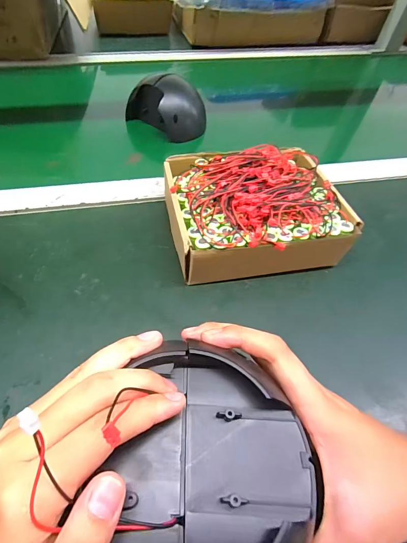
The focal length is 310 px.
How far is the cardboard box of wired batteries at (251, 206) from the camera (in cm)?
31.9
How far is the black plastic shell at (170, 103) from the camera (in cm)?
46.9
